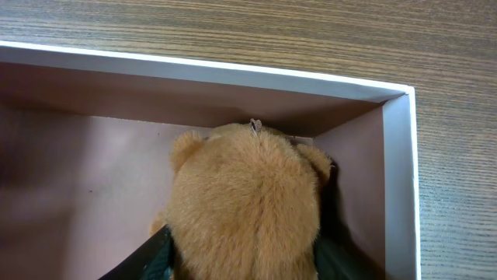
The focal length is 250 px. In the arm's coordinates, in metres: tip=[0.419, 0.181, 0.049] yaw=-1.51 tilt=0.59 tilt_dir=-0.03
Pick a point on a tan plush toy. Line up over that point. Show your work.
Tan plush toy: at (241, 217)
Where the gripper would land: (245, 231)
Error right in the image ≈ -0.002 m
Error up in the image ≈ 0.008 m
Image right, in the arm's axes = (cos(yaw), sin(yaw)) = (cos(-1.51), sin(-1.51)) = (0.061, -0.998)
Image up, in the arm's axes = (-sin(yaw), cos(yaw)) = (0.998, 0.061)
Move = error right * image right + error up * image up = -0.002 * (0.061, -0.998) + 0.008 * (0.998, 0.061) = (0.008, 0.002) m
New position = tip + move = (0.419, 0.181) + (0.008, 0.002) = (0.427, 0.183) m
Length of the move = sqrt(0.008^2 + 0.002^2) = 0.008 m
Lined up before the move (within 0.02 m)? 0.008 < 0.02, so yes
